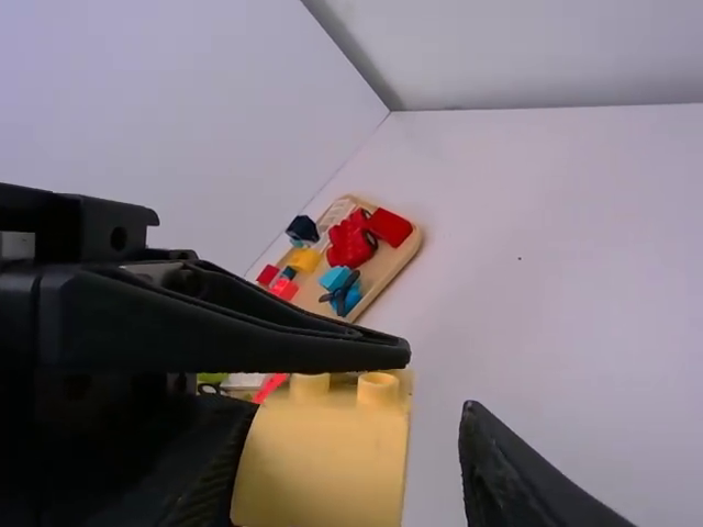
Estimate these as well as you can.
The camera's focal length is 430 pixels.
Depth check: which is nearer the camera, the point at (475, 116) or the point at (282, 492)? Reply in plain English.
Answer: The closer one is the point at (282, 492).
Need depth of the point at (269, 474) from the camera. No need to be exact. Reply in plain English.
Answer: Estimated at 3 inches.
How far into the scene is the point at (498, 411), counting from the camera? No need to be exact. Reply in plain English.
Answer: It's about 11 inches away.
Does the gap between the lens and the point at (415, 58) exceed 40 inches? Answer yes or no.
Answer: No
Seen from the camera, which is farther off, the point at (69, 122) or the point at (357, 478)? Reply in plain English.
Answer: The point at (69, 122) is further.
Not the pixel distance, the real one: how far is the point at (69, 122) from the point at (282, 492)? No need to be exact. Reply in plain English.
Answer: I get 28 inches.
Estimate the true distance between the point at (498, 411) and the point at (475, 116). No need to be exact. Reply in plain English.
Answer: Looks like 17 inches.
